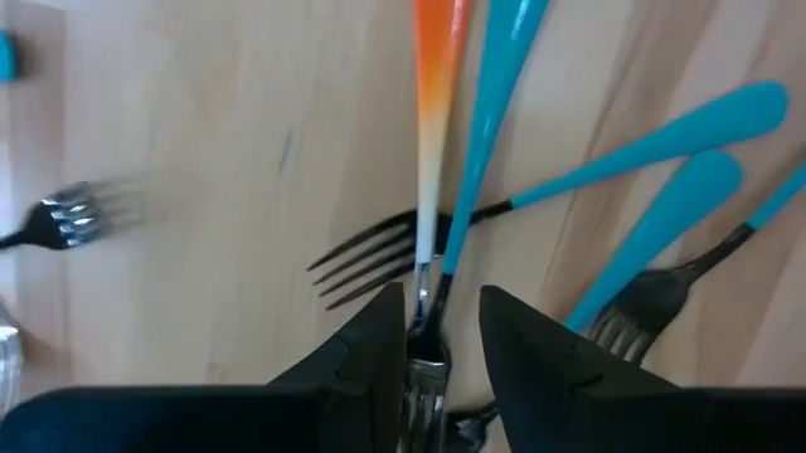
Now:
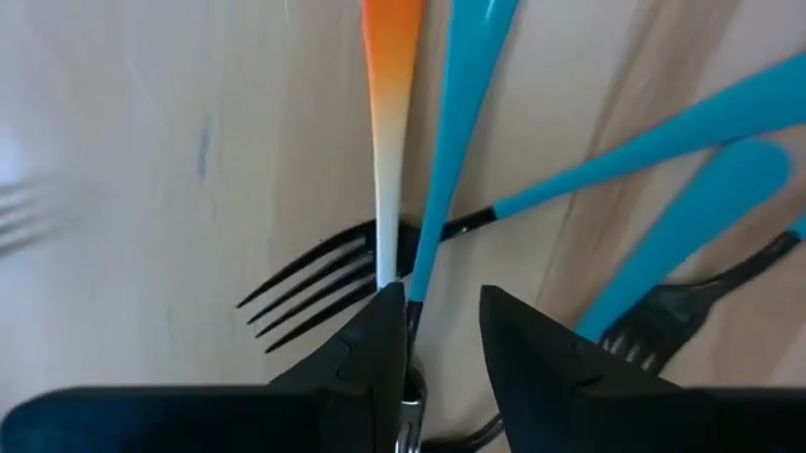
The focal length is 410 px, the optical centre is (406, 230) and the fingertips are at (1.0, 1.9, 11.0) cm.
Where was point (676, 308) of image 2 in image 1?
[660, 291]
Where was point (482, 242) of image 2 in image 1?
[502, 228]
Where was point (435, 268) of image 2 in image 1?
[463, 249]
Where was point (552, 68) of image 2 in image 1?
[557, 90]
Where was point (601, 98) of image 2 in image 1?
[595, 114]
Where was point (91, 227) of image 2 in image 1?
[184, 212]
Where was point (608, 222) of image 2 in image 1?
[603, 215]
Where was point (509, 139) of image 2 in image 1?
[525, 144]
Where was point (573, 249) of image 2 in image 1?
[575, 237]
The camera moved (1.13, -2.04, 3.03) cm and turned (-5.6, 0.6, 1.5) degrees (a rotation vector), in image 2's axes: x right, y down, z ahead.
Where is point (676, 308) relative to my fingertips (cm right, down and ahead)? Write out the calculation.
In image 1: (660, 291)
Lens distortion: small
Without the rotation = (660, 291) rotated by (5.6, -0.6, -1.5) degrees = (653, 244)
Shift in y = 244 - 308 = -64 px
Pixels from centre = 244 - 230 = 14 px
Depth = (focal length · move down - pixels from centre · move ahead) / shift = (410 · (-2.04) - 14 · 3.03) / (-64) = (-836.4 - 42.42) / (-64) = -878.82 / (-64) = 13.7 cm
Right of the camera = (x - centre x) · depth / focal length = (676 - 406) · 13.7 / 410 = 9.0 cm
Down from the camera = (y - centre y) · depth / focal length = (308 - 230) · 13.7 / 410 = 2.6 cm
Offset = (right, down, depth) - fingertips = (9.0, 2.6, 13.7) - (1.0, 1.9, 11.0) = (8.0, 0.7, 2.7) cm
Between the fingers? no
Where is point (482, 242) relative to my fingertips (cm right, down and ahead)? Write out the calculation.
In image 1: (502, 228)
Lens distortion: small
Without the rotation = (502, 228) rotated by (5.6, -0.6, -1.5) degrees = (497, 185)
Shift in y = 185 - 242 = -57 px
Pixels from centre = 185 - 230 = -45 px
Depth = (focal length · move down - pixels from centre · move ahead) / shift = (410 · (-2.04) - (-45) · 3.03) / (-57) = (-836.4 - (-136.35)) / (-57) = -700.05 / (-57) = 12.3 cm
Right of the camera = (x - centre x) · depth / focal length = (482 - 406) · 12.3 / 410 = 2.3 cm
Down from the camera = (y - centre y) · depth / focal length = (242 - 230) · 12.3 / 410 = 0.4 cm
Offset = (right, down, depth) - fingertips = (2.3, 0.4, 12.3) - (1.0, 1.9, 11.0) = (1.3, -1.5, 1.3) cm
Between the fingers? no
